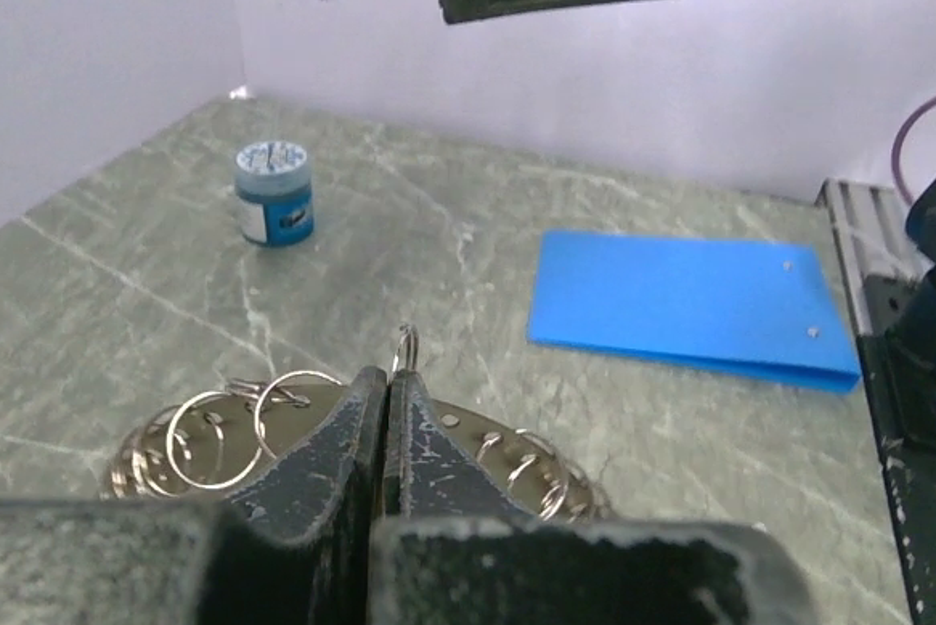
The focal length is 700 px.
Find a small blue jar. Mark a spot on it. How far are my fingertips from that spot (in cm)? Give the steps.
Where the fingertips would meet: pixel (393, 378), depth ≈ 14.9 cm
Small blue jar: pixel (275, 211), depth ≈ 58.3 cm
Ahead = object depth − fingertip depth = 58.3 − 14.9 = 43.4 cm
Right of the fingertips ≈ -11.7 cm
Down from the fingertips ≈ -8.9 cm
Total distance = √(ahead² + right² + down²) = √(43.4² + (-11.7)² + (-8.9)²) = 45.8 cm
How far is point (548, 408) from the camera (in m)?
0.46
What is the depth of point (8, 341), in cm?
49.3
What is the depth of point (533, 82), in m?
0.79
